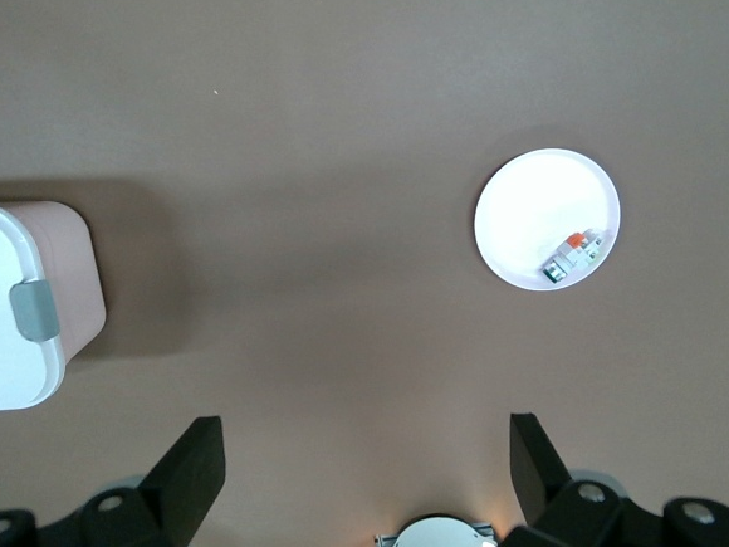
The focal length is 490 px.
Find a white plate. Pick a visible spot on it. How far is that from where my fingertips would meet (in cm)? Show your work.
Where the fingertips would meet: at (366, 424), depth ≈ 16.4 cm
White plate: at (551, 194), depth ≈ 61.8 cm
Forward = object depth - fingertip depth = 61.8 - 16.4 = 45.4 cm
Right of the fingertips ≈ 20.5 cm
Down from the fingertips ≈ -12.7 cm
Distance = sqrt(forward^2 + right^2 + down^2) = sqrt(45.4^2 + 20.5^2 + (-12.7)^2) = 51.4 cm
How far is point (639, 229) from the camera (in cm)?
63.3
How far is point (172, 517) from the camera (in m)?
0.116
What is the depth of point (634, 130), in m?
0.601
